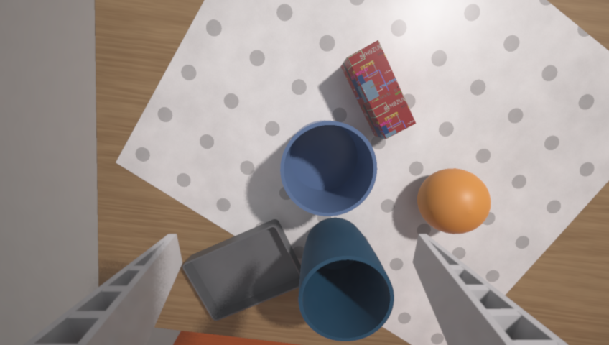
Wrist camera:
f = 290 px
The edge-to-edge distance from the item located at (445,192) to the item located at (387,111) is 5.9 centimeters.
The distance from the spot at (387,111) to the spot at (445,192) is 9.4 centimeters.
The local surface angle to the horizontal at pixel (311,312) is 90 degrees.
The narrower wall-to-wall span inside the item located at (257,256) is 7.7 centimeters.
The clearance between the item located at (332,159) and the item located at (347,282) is 2.6 centimeters.
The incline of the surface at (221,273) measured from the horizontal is 0 degrees.
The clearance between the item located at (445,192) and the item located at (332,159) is 6.4 centimeters.
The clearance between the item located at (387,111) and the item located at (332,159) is 1.9 centimeters.
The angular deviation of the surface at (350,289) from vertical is 4 degrees.
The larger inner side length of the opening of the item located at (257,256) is 11.5 centimeters.
